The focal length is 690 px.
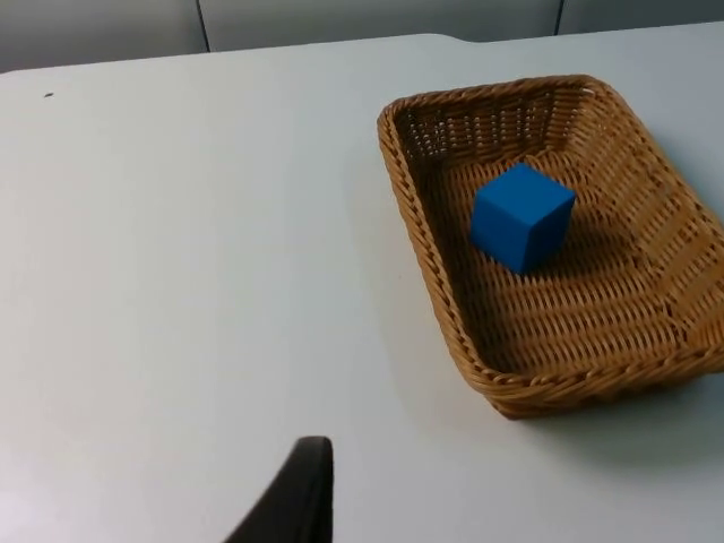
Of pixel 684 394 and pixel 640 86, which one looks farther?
pixel 640 86

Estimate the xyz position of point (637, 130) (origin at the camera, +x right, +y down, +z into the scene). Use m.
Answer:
(0.207, -0.117, 0.535)

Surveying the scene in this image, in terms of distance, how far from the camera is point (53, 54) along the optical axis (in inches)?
31.85

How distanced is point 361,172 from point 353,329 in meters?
0.177

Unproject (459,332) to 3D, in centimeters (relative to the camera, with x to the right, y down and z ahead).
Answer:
(5.6, 2.9, 41.6)

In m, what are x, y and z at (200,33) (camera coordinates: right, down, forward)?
(-0.190, -0.288, 0.804)

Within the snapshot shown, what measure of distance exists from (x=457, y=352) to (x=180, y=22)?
57.5cm

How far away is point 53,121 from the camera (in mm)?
687

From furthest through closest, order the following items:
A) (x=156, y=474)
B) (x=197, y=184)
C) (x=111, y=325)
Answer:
(x=197, y=184)
(x=111, y=325)
(x=156, y=474)

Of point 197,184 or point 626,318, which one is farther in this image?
point 197,184

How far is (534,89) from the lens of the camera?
58.3cm

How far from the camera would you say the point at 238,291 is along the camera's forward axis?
0.531m

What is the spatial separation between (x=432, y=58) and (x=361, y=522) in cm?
50.7

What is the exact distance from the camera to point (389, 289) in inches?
20.74

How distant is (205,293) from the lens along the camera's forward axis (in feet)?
1.739

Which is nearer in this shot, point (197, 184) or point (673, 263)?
point (673, 263)

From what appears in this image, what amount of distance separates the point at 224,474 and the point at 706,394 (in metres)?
0.314

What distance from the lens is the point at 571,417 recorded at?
1.474 feet

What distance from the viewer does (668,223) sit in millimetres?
496

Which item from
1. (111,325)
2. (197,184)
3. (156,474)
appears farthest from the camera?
(197,184)

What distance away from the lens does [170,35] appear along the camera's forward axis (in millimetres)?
804

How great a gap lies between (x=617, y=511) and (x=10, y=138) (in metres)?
0.616

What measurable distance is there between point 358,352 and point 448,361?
64mm
